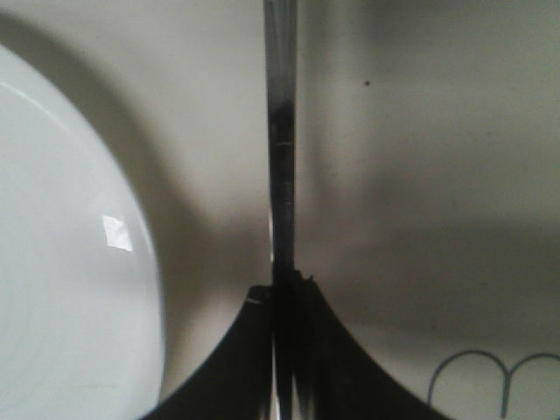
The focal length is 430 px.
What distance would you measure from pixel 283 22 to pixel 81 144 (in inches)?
2.74

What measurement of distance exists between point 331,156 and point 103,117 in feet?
0.242

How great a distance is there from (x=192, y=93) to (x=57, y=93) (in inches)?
1.60

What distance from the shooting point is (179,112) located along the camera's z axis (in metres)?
0.137

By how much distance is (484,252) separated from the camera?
0.447ft

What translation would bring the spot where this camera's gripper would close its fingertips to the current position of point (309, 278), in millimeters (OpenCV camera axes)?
(7, -6, 23)

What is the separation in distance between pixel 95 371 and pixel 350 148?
0.370ft

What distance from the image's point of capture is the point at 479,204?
0.134 m

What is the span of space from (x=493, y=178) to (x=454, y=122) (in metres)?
0.021

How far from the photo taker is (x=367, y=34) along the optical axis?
0.130 m

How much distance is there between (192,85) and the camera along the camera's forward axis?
0.445ft

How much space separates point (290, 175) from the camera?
0.127 meters

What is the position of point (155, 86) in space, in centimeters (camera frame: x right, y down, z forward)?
(-3.8, -3.6, 13.6)

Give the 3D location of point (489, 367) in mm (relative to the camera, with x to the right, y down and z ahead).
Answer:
(69, 55, 142)

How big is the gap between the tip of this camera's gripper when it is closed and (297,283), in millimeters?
11

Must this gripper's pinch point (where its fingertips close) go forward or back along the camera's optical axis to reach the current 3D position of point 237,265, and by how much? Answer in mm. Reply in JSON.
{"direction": "forward", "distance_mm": 26}

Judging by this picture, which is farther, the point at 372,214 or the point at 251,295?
the point at 372,214

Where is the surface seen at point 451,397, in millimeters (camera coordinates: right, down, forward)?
(58, 66, 144)

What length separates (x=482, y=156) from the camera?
5.21 inches

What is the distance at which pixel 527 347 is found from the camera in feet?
0.459

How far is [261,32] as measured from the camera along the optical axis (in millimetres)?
133

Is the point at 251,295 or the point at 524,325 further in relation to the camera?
the point at 524,325

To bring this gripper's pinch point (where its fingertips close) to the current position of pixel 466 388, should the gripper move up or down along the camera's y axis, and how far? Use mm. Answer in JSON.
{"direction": "down", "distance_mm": 30}

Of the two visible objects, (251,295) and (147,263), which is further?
(147,263)

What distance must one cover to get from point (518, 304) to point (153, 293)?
11.8cm
